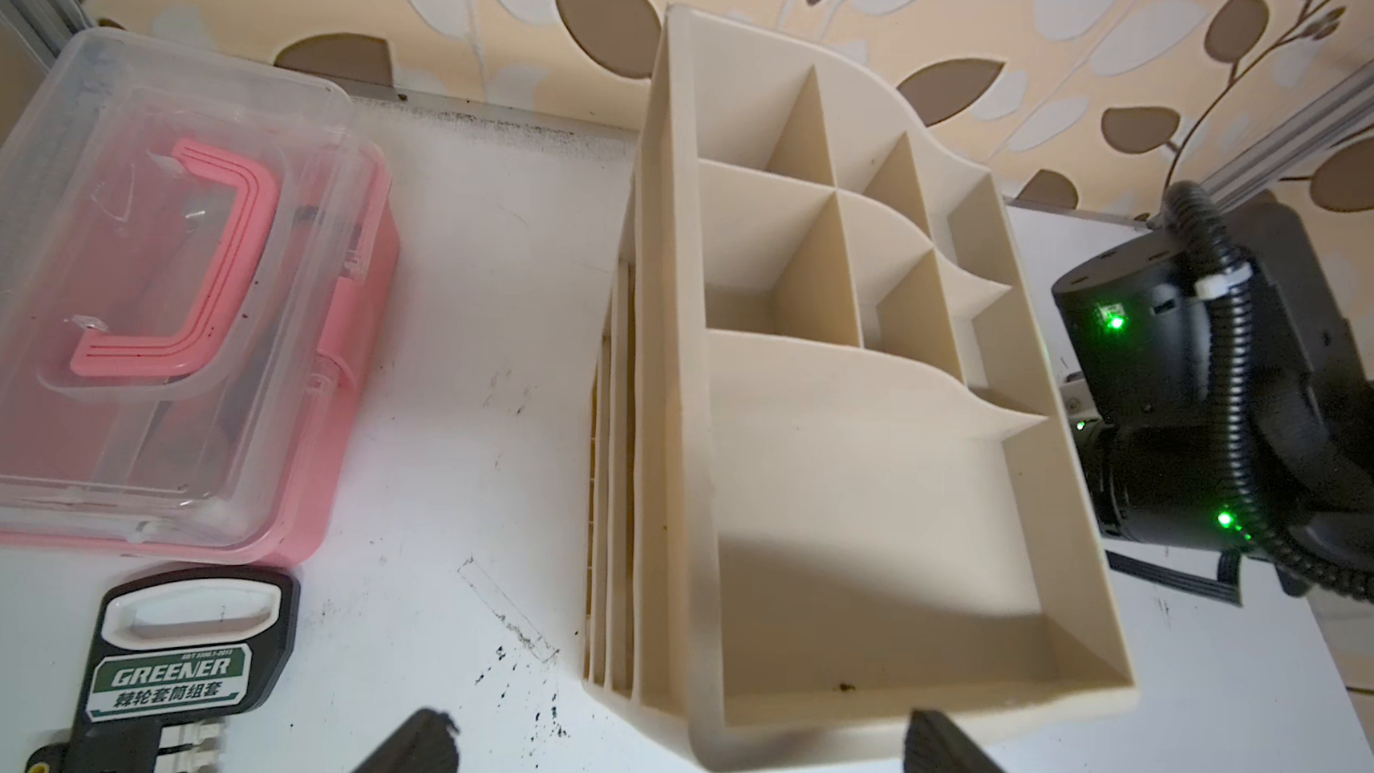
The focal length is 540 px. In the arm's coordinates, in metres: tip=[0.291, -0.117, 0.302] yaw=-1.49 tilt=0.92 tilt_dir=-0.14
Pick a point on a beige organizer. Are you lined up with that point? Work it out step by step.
Beige organizer: pixel (847, 567)
Where the gripper would land, going straight down: (668, 735)
Error right in the image ≈ 0.076 m
Error up in the image ≈ 0.043 m
Image right, in the arm's axes = (cos(yaw), sin(yaw)) = (cos(-1.49), sin(-1.49)) = (0.081, -0.997)
Image up, in the arm's axes = (-sin(yaw), cos(yaw)) = (0.997, 0.081)
Move = error right × image right + error up × image up = 0.076 × (0.081, -0.997) + 0.043 × (0.997, 0.081) = (0.049, -0.072) m
New position = tip + move = (0.291, -0.117) + (0.049, -0.072) = (0.340, -0.189) m
Distance to move = √(0.049² + (-0.072)²) = 0.087 m
Lined up (within 0.02 m)? 0.087 ≥ 0.02, so no
